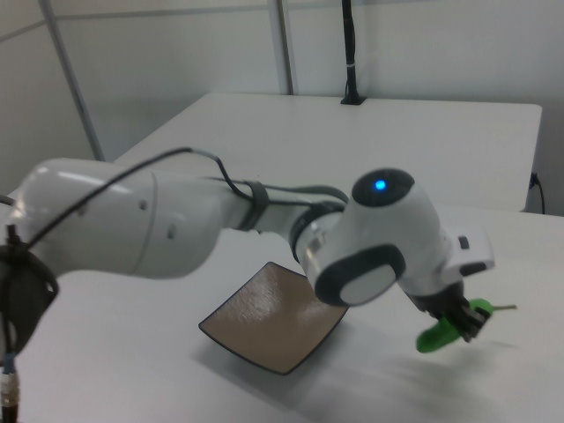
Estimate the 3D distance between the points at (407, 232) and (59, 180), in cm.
36.8
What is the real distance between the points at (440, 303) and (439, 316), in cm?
10.7
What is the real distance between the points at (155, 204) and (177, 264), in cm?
6.4
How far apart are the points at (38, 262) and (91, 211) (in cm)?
6.0
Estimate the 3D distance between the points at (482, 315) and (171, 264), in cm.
44.7
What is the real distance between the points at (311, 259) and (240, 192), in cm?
11.7
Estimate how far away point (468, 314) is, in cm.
73.7
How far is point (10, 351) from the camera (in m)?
0.440
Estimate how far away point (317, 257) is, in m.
0.629
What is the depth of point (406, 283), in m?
0.682
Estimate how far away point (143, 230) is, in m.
0.492
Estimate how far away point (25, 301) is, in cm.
43.8
